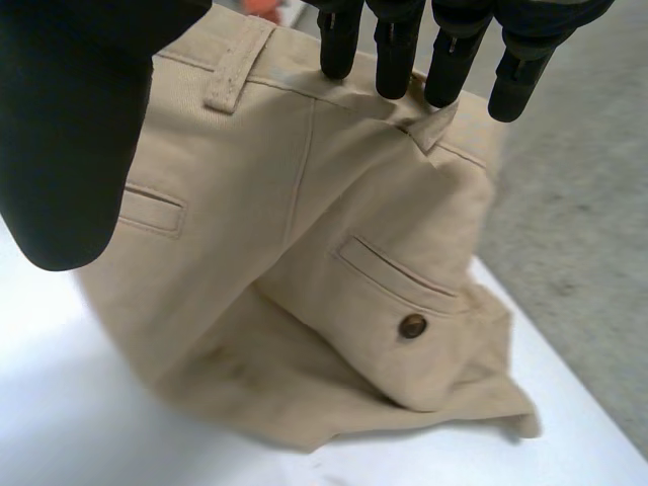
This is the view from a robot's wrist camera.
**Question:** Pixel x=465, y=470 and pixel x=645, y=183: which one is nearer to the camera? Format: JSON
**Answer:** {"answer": "pixel x=465, y=470"}

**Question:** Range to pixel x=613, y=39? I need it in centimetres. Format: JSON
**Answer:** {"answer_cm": 54.9}

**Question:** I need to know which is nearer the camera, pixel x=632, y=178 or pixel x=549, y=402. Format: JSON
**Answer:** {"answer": "pixel x=549, y=402"}

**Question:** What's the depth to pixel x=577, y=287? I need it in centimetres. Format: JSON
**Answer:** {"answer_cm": 58.5}

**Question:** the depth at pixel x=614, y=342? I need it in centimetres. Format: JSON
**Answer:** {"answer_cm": 55.9}

